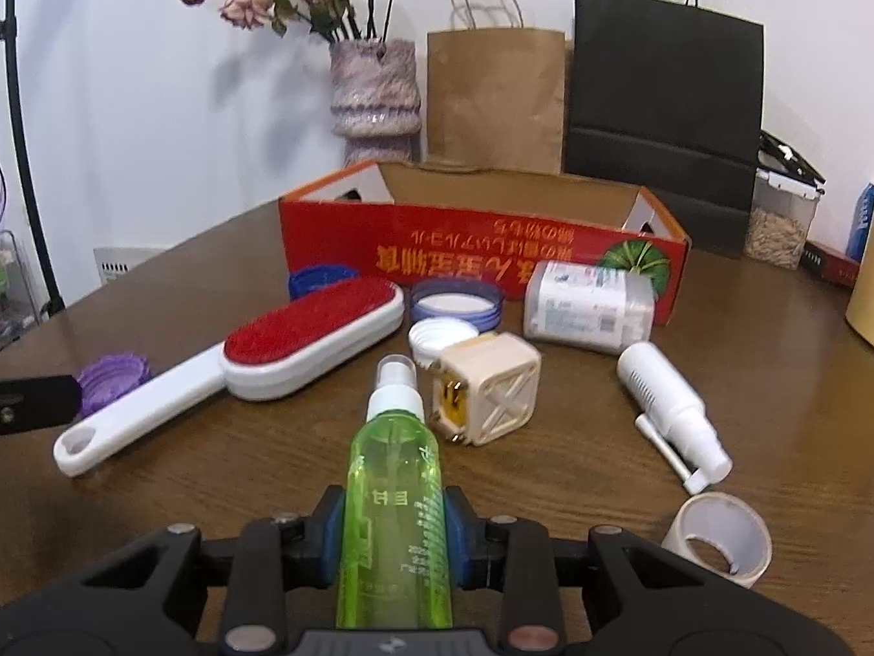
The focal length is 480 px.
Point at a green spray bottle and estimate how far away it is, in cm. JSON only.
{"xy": [395, 486], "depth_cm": 12.8}
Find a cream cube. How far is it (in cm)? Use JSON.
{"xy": [490, 397], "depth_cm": 21.4}
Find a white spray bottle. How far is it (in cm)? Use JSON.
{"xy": [668, 405], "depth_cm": 21.4}
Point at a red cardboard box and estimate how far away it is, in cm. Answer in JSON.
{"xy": [478, 257], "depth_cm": 34.9}
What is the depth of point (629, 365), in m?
0.248
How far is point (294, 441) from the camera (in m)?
0.234
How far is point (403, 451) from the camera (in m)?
0.139
